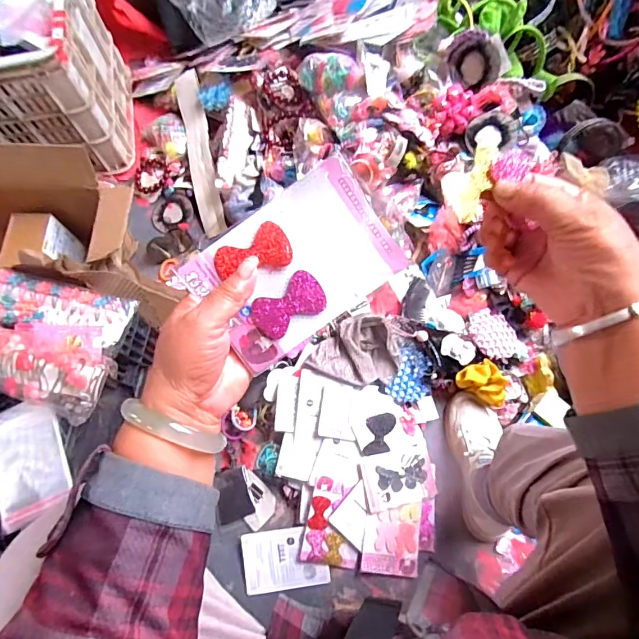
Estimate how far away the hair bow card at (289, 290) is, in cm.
30.1
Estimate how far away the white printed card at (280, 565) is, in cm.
70.4
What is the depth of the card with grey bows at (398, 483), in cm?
72.5
